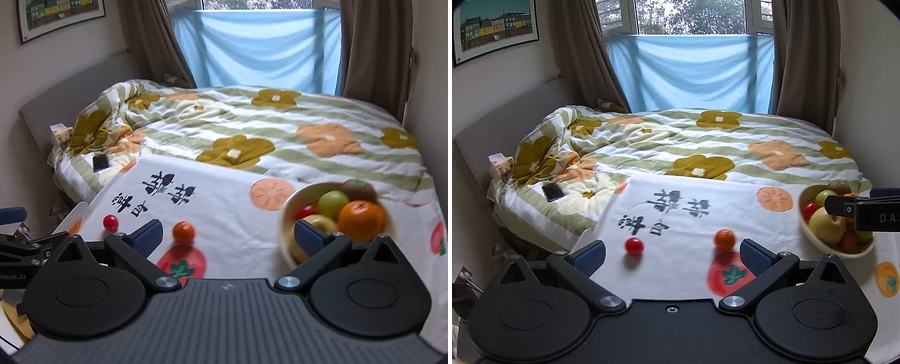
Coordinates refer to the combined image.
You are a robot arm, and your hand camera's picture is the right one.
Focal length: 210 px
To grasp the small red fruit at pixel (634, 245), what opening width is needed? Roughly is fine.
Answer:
approximately 32 mm
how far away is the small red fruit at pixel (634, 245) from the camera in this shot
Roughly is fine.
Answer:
approximately 326 mm
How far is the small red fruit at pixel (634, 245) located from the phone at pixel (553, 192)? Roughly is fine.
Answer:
approximately 671 mm
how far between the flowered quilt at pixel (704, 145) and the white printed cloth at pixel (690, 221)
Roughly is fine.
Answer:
approximately 665 mm
